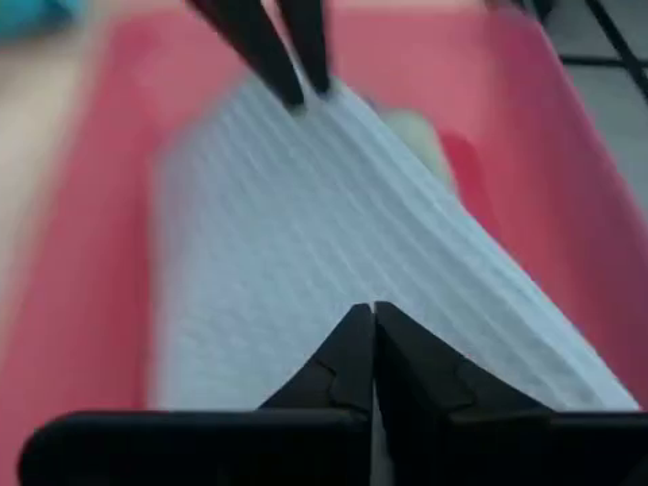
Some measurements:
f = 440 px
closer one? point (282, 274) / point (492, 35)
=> In this photo, of point (282, 274) and point (492, 35), the one closer to the camera is point (282, 274).
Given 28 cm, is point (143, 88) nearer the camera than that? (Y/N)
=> Y
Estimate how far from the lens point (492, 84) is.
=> In camera coordinates, point (492, 84) has a depth of 21.8 cm.
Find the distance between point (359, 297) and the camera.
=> Point (359, 297) lies at roughly 12.8 cm from the camera.
